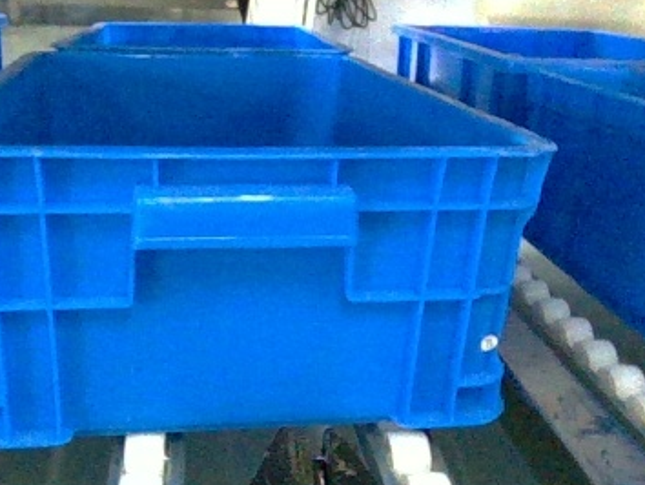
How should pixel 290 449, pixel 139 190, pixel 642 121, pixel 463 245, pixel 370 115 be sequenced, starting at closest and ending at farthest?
pixel 290 449, pixel 139 190, pixel 463 245, pixel 642 121, pixel 370 115

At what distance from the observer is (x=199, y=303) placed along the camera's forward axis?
0.36 metres

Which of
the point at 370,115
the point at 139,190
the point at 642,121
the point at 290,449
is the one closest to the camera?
the point at 290,449

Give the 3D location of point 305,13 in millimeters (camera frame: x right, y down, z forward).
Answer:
(-40, -473, 1529)

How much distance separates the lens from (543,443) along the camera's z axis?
0.41 metres

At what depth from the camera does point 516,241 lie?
0.39 m

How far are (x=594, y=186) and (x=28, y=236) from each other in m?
0.47

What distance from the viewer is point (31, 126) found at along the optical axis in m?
0.61

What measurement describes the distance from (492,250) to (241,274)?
5.15 inches

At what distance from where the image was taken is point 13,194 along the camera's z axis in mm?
319

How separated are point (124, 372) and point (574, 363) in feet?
1.12

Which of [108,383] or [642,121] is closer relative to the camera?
[108,383]

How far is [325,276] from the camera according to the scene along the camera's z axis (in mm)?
369

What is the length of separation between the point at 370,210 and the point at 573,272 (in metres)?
0.36

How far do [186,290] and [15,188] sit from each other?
94mm

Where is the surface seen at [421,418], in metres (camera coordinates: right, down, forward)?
(0.054, 0.098, 0.413)

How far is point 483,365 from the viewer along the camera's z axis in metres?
0.42

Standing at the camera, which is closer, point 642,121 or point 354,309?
point 354,309

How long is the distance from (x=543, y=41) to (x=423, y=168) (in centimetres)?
95.3

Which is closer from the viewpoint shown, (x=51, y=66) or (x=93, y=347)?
(x=93, y=347)

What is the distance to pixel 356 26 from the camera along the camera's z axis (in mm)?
1511

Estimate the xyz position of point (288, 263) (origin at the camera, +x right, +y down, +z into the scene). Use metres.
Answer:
(-0.017, 0.010, 0.361)

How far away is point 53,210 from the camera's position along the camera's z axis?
321 mm
